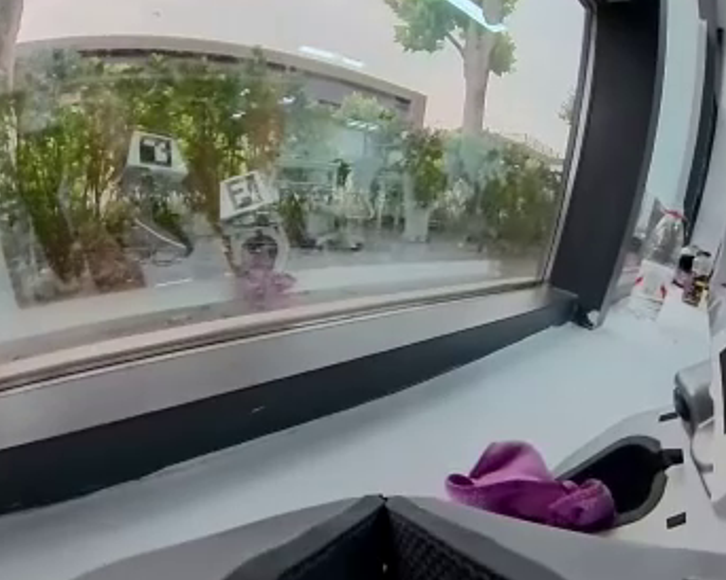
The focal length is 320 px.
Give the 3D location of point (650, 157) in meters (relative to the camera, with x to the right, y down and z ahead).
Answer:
(0.496, -0.254, 0.434)

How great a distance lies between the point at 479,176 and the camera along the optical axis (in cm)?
41.3

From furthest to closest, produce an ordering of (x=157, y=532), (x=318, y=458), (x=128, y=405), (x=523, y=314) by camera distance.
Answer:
(x=523, y=314), (x=318, y=458), (x=128, y=405), (x=157, y=532)

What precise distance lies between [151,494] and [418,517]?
0.180 metres

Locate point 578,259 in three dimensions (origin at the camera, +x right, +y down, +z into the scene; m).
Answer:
(0.392, -0.067, 0.520)

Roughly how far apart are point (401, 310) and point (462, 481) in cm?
22.2

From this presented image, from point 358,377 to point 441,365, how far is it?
0.106 meters

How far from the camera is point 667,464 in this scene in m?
0.104

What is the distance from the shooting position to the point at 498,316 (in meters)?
0.372

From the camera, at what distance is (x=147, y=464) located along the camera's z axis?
6.55 inches

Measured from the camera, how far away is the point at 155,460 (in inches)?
6.67

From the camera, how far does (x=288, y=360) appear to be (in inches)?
9.15

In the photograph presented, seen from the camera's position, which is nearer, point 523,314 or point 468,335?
point 468,335

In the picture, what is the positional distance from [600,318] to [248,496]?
0.619 metres

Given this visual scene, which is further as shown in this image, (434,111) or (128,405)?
(434,111)

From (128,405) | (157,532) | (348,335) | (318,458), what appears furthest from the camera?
(348,335)

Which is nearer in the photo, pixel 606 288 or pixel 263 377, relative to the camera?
pixel 263 377

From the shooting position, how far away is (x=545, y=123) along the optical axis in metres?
0.460

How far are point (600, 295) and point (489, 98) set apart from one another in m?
0.380

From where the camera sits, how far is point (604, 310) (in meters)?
0.508

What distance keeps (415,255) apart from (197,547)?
14.22 inches

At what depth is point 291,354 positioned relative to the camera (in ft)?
0.793

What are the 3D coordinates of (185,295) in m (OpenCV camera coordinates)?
(-0.152, 0.001, 0.257)
